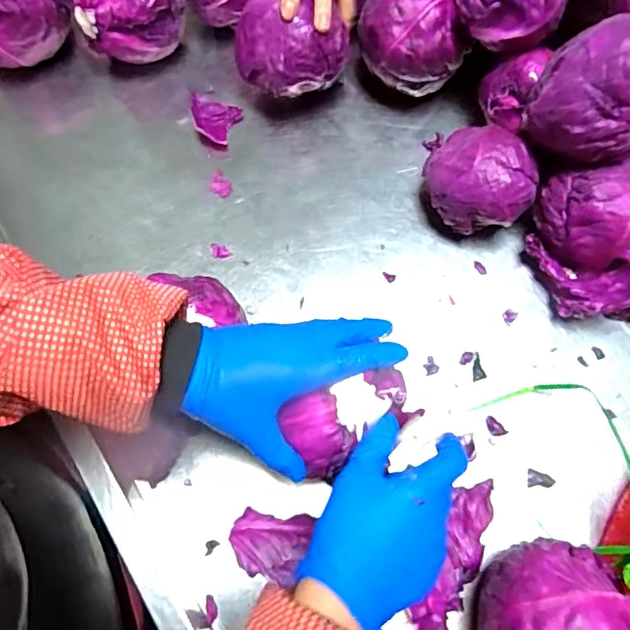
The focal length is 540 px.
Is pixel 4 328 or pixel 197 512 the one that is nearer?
pixel 4 328

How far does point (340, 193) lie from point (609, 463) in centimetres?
35.8

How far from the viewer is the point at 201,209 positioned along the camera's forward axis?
564 millimetres

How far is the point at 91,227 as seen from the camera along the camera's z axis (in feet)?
1.812

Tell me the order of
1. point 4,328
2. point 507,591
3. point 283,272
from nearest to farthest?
point 4,328 → point 507,591 → point 283,272

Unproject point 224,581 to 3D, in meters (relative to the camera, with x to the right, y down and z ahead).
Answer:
(-0.073, 0.216, 0.450)

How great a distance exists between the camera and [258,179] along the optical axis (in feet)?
1.882

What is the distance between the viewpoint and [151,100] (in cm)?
62.7

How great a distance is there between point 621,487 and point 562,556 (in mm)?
112

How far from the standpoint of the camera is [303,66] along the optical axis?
0.516 meters

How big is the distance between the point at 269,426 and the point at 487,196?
0.272 meters

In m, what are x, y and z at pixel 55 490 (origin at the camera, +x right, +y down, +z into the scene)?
(-0.178, 0.120, 0.383)

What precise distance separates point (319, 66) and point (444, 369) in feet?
1.045

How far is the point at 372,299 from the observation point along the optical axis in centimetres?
51.3

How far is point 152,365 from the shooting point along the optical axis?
32.1 centimetres

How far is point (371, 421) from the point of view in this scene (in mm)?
380

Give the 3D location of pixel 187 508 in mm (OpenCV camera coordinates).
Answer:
(-108, 165, 470)

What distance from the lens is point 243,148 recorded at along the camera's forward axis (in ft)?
1.926

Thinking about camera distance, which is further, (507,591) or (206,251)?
(206,251)

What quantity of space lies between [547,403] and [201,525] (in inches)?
12.65

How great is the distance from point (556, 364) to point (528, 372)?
1.07 inches

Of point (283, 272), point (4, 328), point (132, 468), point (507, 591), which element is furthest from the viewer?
point (283, 272)

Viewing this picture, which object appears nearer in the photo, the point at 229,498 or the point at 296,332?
the point at 296,332
